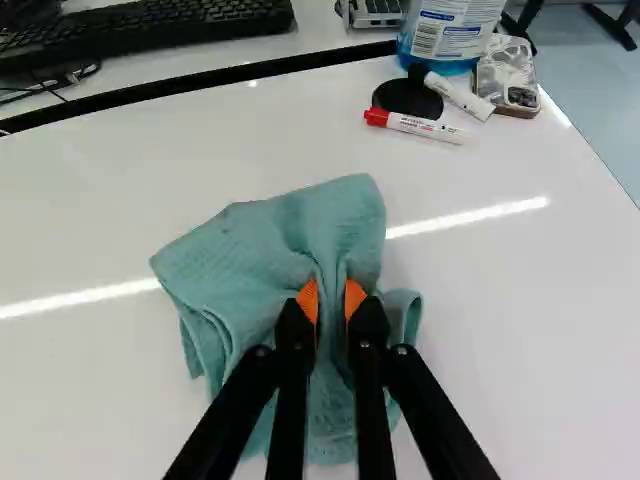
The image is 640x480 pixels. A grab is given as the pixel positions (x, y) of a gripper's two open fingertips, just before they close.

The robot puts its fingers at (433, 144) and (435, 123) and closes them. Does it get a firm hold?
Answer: Yes

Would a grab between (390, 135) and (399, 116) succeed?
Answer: Yes

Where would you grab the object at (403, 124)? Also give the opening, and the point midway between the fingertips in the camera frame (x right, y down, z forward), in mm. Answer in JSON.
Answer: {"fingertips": [[403, 145], [420, 114]], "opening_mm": 55, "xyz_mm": [99, -141, 281]}

